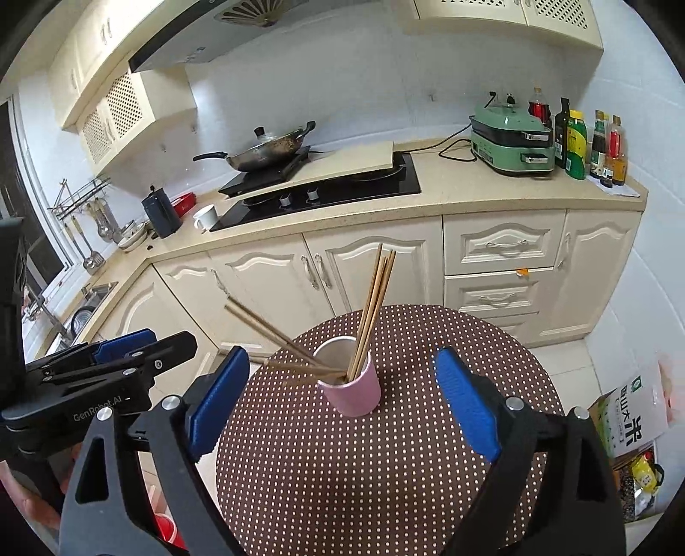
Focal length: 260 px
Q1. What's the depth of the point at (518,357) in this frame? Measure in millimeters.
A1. 347 millimeters

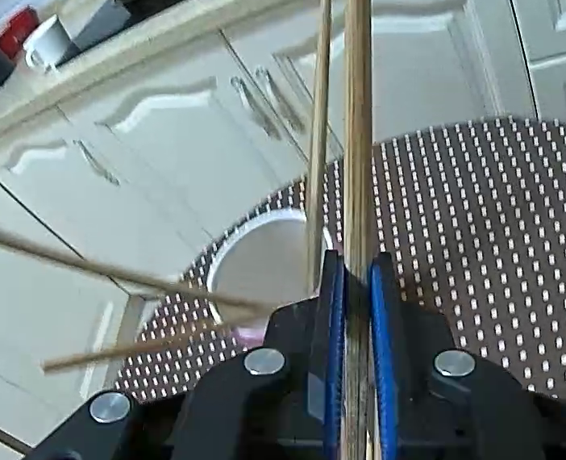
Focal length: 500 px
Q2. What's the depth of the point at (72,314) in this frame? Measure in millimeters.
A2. 1271 millimeters

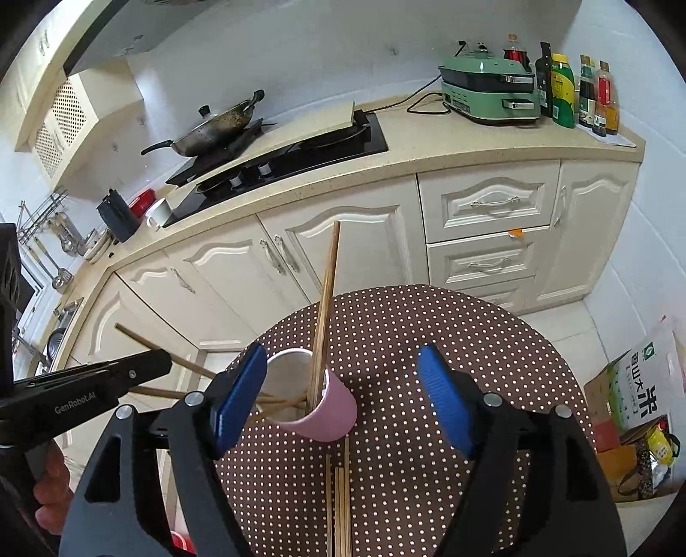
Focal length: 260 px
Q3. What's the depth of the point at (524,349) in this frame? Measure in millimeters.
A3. 269 millimeters

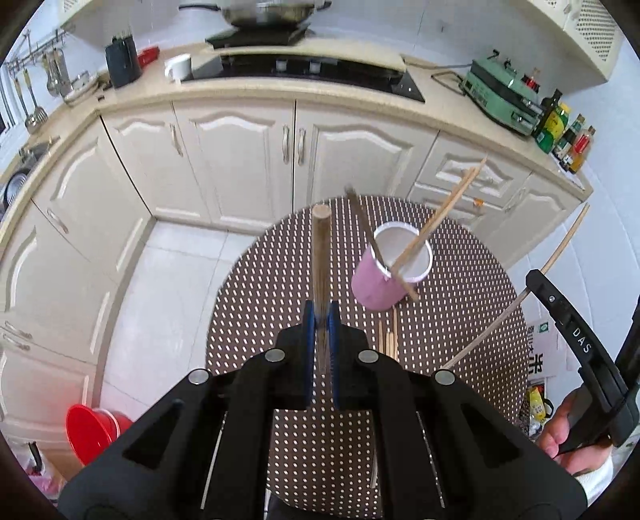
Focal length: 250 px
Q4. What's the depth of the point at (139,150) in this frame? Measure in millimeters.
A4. 714 millimeters

